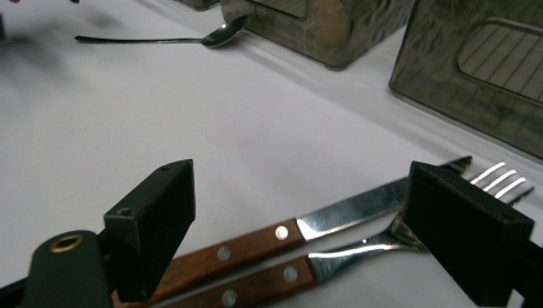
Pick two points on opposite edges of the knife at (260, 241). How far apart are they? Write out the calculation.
Real size ≈ 1.3 cm
Endpoints: (256, 231), (267, 259)
Apparent size = √((267 − 256)² + (259 − 231)²) = 30 px
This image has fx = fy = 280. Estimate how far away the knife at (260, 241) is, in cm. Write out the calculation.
Depth = focal length × real size / apparent size = 280 × 1.3 / 30 = 12.1 cm
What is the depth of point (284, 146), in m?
0.17
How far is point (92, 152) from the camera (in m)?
0.18
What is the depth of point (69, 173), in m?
0.17
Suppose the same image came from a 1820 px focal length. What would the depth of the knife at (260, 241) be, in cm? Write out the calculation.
Depth = focal length × real size / apparent size = 1820 × 1.3 / 30 = 78.9 cm
